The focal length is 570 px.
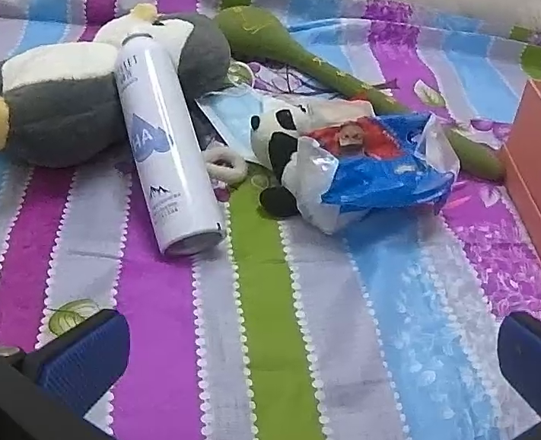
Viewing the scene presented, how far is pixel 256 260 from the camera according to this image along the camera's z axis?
1.679 feet

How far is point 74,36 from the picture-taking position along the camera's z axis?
79.1 cm

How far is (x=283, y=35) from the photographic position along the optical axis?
2.518 feet

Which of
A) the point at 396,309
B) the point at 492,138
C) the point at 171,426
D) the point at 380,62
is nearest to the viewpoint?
the point at 171,426

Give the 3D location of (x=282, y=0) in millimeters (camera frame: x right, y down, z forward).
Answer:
(16, -341, 843)

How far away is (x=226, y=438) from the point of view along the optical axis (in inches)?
14.83

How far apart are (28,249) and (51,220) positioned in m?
0.043

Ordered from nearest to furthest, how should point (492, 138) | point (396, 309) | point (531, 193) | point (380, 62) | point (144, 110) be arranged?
point (396, 309) < point (144, 110) < point (531, 193) < point (492, 138) < point (380, 62)

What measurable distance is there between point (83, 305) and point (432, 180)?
13.05 inches

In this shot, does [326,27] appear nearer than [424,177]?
No

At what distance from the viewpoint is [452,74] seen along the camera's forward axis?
2.612 feet

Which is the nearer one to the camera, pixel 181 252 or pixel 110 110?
pixel 181 252

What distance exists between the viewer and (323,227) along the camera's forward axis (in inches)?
20.82

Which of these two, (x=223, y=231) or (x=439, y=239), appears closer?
(x=223, y=231)

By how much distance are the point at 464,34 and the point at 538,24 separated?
0.183 m

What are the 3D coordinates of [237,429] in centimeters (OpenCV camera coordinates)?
(-2.5, 14.7, 38.3)

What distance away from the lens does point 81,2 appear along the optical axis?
2.631ft

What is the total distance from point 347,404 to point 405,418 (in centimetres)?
4.4

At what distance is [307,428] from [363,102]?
15.03 inches

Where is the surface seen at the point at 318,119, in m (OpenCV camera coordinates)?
(0.051, -0.108, 0.605)

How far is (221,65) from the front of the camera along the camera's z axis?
63.1cm

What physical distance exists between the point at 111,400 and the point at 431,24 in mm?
755

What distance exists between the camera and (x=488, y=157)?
0.626m
